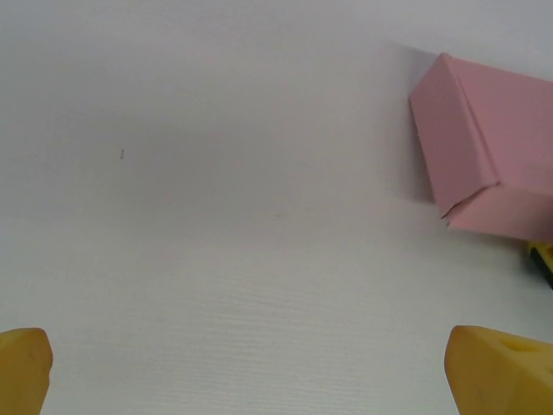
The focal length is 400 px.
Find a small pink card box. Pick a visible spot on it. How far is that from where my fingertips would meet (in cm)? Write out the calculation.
Where the fingertips would meet: pixel (241, 349), depth: about 9.3 cm
Small pink card box: pixel (482, 153), depth: about 20.7 cm
Ahead = object depth - fingertip depth = 20.7 - 9.3 = 11.4 cm
Right of the fingertips: about 13.0 cm
Down from the fingertips: about -6.0 cm
Total distance = sqrt(ahead^2 + right^2 + down^2) = sqrt(11.4^2 + 13.0^2 + (-6.0)^2) = 18.3 cm
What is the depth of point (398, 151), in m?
0.27
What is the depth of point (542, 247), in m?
0.24
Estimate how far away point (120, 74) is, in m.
0.24
